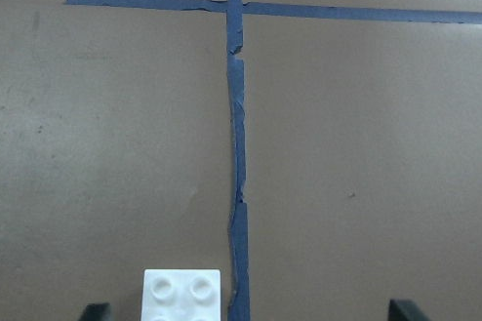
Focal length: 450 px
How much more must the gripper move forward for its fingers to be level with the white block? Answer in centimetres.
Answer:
approx. 1.6 cm
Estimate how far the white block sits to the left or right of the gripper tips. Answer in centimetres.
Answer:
left by 2.5 cm
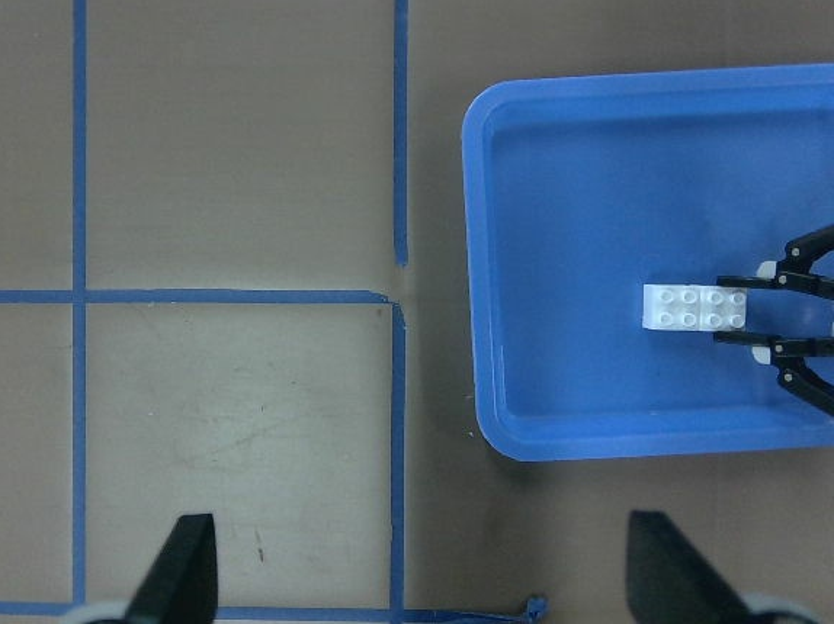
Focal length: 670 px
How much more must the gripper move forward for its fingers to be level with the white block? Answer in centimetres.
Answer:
approx. 32.2 cm
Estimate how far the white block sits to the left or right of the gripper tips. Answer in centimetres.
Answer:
right by 19.9 cm
